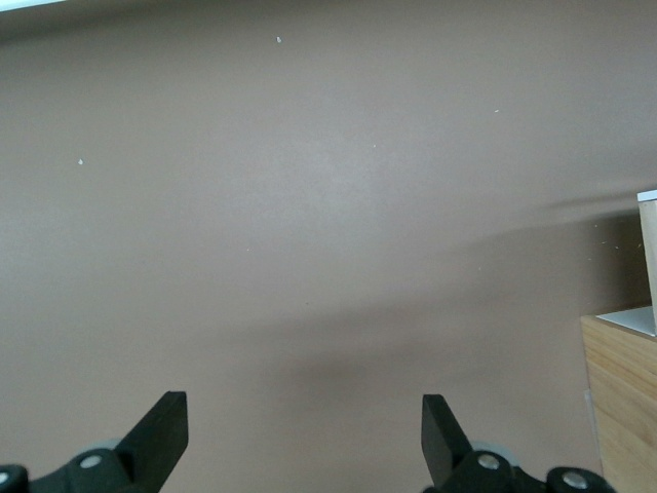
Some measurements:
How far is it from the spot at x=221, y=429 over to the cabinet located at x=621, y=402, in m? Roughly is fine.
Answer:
approx 0.53 meters
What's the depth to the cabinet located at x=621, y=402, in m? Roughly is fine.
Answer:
It's roughly 0.49 meters from the lens.
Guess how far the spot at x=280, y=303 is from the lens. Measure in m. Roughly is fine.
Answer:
Estimated at 0.56 meters.
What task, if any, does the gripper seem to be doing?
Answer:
None clear; it's open and empty
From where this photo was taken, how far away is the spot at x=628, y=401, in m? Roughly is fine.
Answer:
Maybe 0.48 meters.
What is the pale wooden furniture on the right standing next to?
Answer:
A plain greyish wall
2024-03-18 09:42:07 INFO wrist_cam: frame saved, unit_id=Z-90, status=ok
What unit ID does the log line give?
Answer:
Z-90
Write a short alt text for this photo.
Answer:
Open black gripper facing a bare wall
